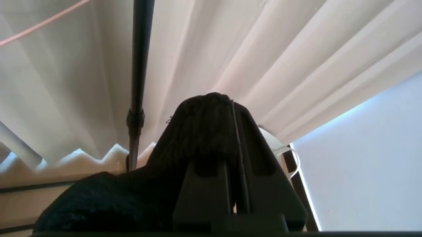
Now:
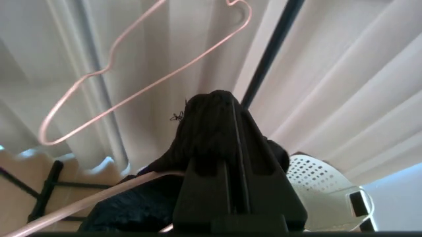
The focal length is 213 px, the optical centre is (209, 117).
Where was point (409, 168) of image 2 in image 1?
[328, 123]
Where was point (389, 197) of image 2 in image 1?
[313, 150]
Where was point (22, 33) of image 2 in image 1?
out of view
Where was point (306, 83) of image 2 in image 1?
[228, 48]
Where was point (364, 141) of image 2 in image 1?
[292, 104]
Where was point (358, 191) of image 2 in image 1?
[289, 150]
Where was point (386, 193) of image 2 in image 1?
[311, 147]
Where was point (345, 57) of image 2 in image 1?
[266, 15]
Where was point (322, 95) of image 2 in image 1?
[248, 60]
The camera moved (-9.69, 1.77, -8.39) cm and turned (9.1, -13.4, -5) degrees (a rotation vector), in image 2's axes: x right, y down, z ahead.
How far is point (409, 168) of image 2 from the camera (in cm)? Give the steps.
Match in image 1: (328, 123)
Lens distortion: small
Without the rotation = (328, 123) rotated by (-9.1, 13.4, 5) degrees = (406, 177)
Parallax in y = 177 - 168 = 9 px, too small to triangulate
Depth ≈ 104.9 cm
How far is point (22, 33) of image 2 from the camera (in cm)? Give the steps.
Match in image 1: out of view, so can't triangulate
Depth ≈ 53.3 cm
